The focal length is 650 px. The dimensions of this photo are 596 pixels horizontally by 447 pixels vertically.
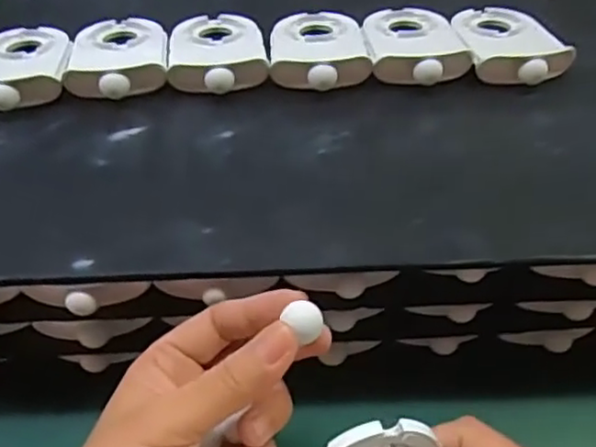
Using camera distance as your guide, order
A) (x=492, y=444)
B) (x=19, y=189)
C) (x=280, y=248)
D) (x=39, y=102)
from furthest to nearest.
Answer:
(x=39, y=102) → (x=19, y=189) → (x=280, y=248) → (x=492, y=444)

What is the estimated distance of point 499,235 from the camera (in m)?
0.306

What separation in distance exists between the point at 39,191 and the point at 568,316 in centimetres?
27.5

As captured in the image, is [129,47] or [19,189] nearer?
[19,189]

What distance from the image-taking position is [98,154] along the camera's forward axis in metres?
0.350

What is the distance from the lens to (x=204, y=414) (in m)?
0.232

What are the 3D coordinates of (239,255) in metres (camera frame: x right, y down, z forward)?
(-0.027, 0.015, 0.298)

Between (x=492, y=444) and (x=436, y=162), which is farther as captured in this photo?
(x=436, y=162)

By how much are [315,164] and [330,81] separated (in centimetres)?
6.3

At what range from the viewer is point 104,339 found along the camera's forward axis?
0.321 m

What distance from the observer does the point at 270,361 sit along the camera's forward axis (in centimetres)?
24.0

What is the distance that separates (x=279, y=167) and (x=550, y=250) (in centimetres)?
13.8

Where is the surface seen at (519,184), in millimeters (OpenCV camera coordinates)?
(111, -19, 328)

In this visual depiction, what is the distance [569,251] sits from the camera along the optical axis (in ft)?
0.995

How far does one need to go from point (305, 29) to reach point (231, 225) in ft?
0.561

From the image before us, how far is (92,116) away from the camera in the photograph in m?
0.373

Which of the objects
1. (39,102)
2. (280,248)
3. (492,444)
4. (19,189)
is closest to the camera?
(492,444)

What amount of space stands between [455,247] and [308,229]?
0.225 ft

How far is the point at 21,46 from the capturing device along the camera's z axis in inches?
16.31

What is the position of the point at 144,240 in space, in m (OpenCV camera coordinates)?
(-0.072, 0.008, 0.306)

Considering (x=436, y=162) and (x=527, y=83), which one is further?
(x=527, y=83)

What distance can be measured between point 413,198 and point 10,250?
0.192 m

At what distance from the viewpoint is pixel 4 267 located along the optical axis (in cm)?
29.6
